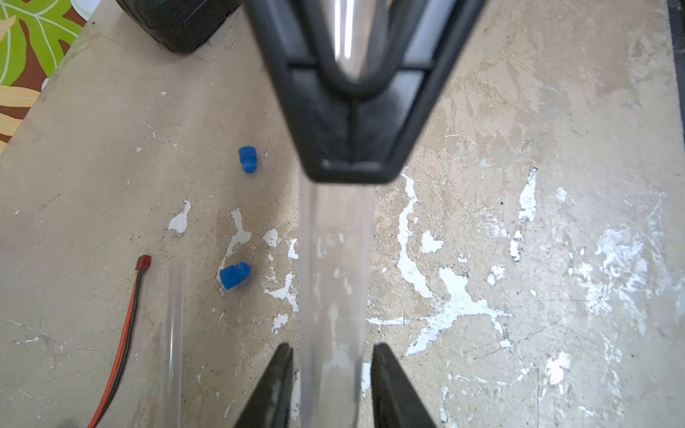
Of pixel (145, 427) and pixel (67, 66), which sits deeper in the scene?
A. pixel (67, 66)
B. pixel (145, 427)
A
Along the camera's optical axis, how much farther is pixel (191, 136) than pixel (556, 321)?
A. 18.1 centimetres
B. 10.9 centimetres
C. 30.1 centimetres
B
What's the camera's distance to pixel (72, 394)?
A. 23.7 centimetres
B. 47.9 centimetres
A
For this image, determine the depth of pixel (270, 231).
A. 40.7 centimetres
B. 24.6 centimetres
B
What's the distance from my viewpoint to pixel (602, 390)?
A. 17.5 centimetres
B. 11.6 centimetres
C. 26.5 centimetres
A
